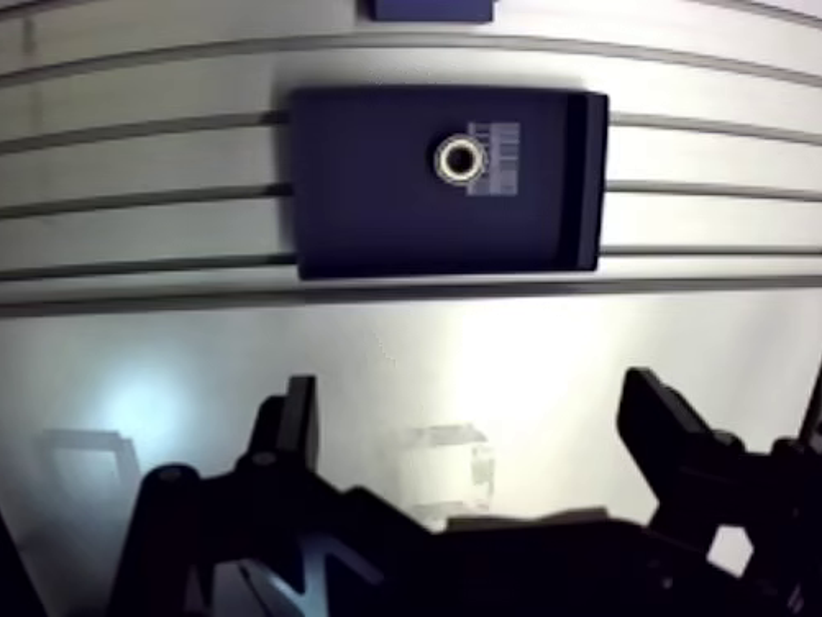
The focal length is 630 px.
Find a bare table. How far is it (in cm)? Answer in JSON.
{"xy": [128, 329], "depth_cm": 44.7}
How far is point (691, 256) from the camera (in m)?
0.456
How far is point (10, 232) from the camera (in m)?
0.426
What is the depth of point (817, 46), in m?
0.383
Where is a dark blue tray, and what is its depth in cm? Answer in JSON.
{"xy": [358, 214], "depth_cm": 42.8}
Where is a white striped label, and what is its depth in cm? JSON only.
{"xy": [506, 161], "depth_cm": 41.6}
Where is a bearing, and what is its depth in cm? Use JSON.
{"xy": [456, 158], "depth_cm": 41.1}
